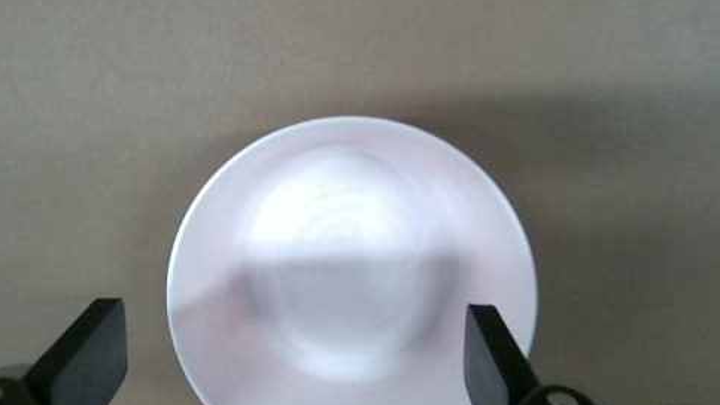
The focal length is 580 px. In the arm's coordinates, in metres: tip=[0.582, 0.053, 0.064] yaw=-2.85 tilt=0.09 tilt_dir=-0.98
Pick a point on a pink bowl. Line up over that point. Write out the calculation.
Pink bowl: pixel (351, 283)
Where the gripper would land: (311, 276)
Error right in the image ≈ 0.015 m
Error up in the image ≈ -0.003 m
Image right, in the arm's axes = (cos(yaw), sin(yaw)) = (cos(-2.85), sin(-2.85)) = (-0.958, -0.287)
Image up, in the arm's axes = (-sin(yaw), cos(yaw)) = (0.287, -0.958)
Move = error right × image right + error up × image up = 0.015 × (-0.958, -0.287) + (-0.003) × (0.287, -0.958) = (-0.015, -0.001) m
Target = tip + move = (0.582, 0.053) + (-0.015, -0.001) = (0.567, 0.052) m
Length of the move = √((-0.015)² + (-0.001)²) = 0.015 m
Lined up to begin with (within 0.02 m)? 0.015 < 0.02, so yes
